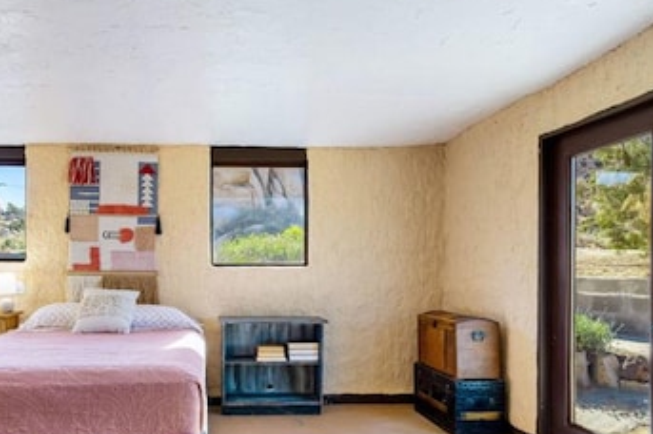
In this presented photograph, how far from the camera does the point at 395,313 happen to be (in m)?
5.25

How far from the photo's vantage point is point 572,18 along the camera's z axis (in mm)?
2924

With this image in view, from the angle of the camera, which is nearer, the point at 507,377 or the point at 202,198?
the point at 507,377

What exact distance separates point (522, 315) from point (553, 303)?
0.27m

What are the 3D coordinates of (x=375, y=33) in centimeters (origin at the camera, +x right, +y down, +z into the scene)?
(22, -89, 292)

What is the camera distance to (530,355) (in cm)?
396

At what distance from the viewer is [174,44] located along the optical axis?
2.92 m

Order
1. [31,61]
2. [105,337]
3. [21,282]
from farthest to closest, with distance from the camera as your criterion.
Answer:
[21,282]
[105,337]
[31,61]

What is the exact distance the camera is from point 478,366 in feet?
13.7

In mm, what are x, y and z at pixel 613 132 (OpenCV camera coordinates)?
(1585, -448, 3444)

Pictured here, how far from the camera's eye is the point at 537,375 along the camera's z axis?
3.88 m

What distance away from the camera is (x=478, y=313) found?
4638 mm

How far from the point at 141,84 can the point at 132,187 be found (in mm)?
1691

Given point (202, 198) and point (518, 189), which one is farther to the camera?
point (202, 198)

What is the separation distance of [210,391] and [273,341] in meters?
0.73

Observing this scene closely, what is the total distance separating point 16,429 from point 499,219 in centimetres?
360

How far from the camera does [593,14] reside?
290cm

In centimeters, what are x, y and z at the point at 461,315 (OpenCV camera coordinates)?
(110, 84, 474)

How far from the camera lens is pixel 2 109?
3831mm

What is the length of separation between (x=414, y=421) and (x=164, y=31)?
3449mm

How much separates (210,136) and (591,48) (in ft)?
9.25

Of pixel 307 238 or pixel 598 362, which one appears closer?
pixel 598 362

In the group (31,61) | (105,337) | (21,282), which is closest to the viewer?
(31,61)
